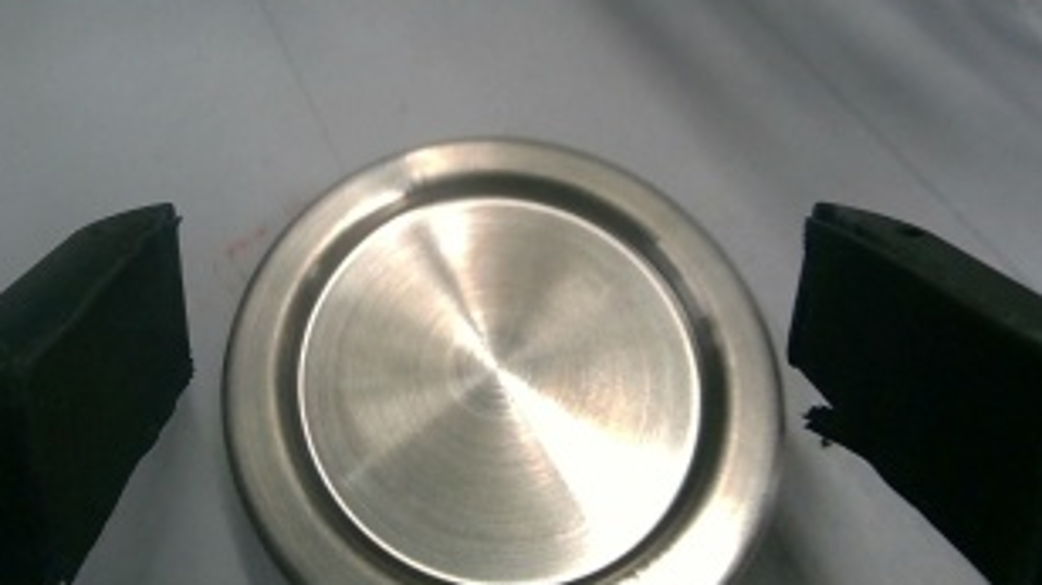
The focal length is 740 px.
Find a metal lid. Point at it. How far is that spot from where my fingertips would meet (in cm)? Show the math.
Where the fingertips would meet: at (479, 241), depth ~ 11.2 cm
Metal lid: at (505, 410), depth ~ 9.3 cm
Ahead = object depth - fingertip depth = 9.3 - 11.2 = -1.9 cm
Right of the fingertips ~ 0.2 cm
Down from the fingertips ~ 2.0 cm
Straight-line distance = sqrt(ahead**2 + right**2 + down**2) = sqrt((-1.9)**2 + 0.2**2 + 2.0**2) = 2.8 cm
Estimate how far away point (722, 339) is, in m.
0.094
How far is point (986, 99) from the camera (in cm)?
13.8
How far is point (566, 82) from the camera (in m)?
0.143
